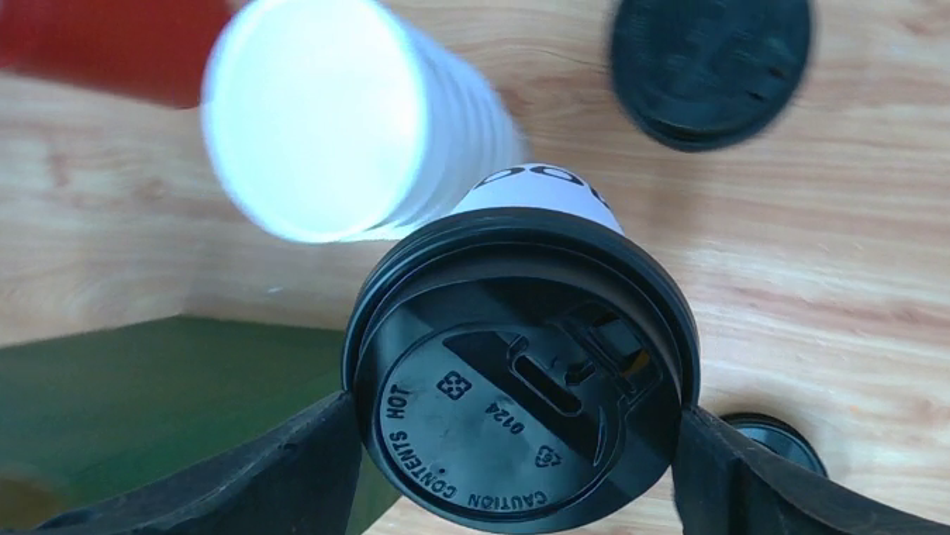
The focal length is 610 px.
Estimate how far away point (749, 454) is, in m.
0.102
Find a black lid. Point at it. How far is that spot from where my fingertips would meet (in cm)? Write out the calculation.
Where the fingertips would meet: pixel (515, 407), depth ≈ 14.9 cm
Black lid: pixel (710, 55), depth ≈ 25.3 cm
Forward = object depth - fingertip depth = 25.3 - 14.9 = 10.4 cm
Right of the fingertips ≈ 7.8 cm
Down from the fingertips ≈ -13.6 cm
Straight-line distance = sqrt(forward^2 + right^2 + down^2) = sqrt(10.4^2 + 7.8^2 + (-13.6)^2) = 18.8 cm
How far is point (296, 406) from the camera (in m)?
0.300
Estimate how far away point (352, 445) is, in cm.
13.7
